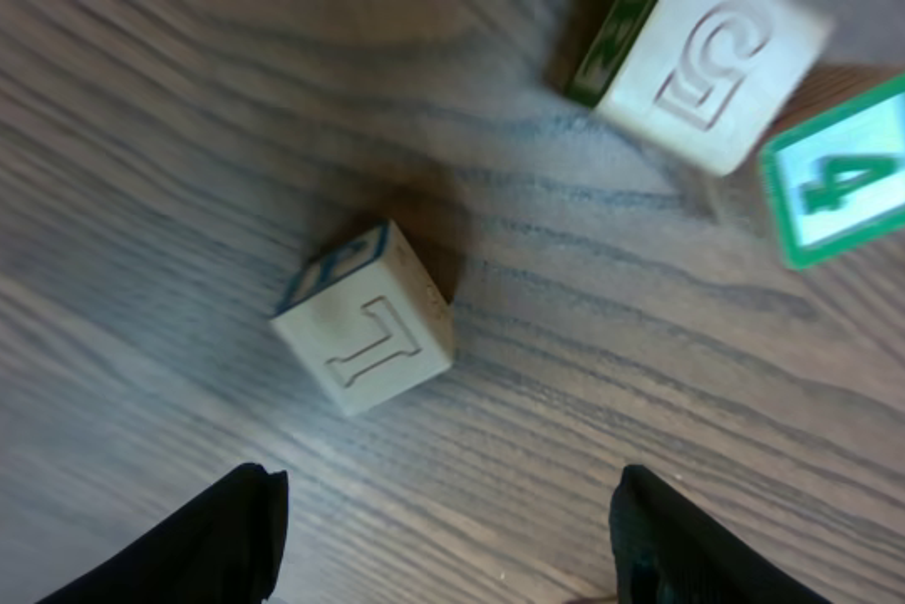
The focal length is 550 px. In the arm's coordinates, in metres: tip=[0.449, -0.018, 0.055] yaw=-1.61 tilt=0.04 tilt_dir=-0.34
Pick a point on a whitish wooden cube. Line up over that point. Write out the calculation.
Whitish wooden cube: at (362, 321)
Spot straight below the gripper: (424, 392)
Error right in the picture ≈ -0.014 m
Error up in the picture ≈ 0.018 m
Picture right, in the arm's axes = (cos(yaw), sin(yaw)) = (cos(-1.61), sin(-1.61)) = (-0.039, -0.999)
Picture up, in the arm's axes = (-sin(yaw), cos(yaw)) = (0.999, -0.039)
Move = error right · picture right + error up · picture up = -0.014 · (-0.039, -0.999) + 0.018 · (0.999, -0.039) = (0.019, 0.013) m
Goal = tip + move = (0.449, -0.018) + (0.019, 0.013) = (0.468, -0.005) m
Length of the move = √(0.019² + 0.013²) = 0.023 m
Lined up to begin with (within 0.02 m)? 0.023 ≥ 0.02, so no
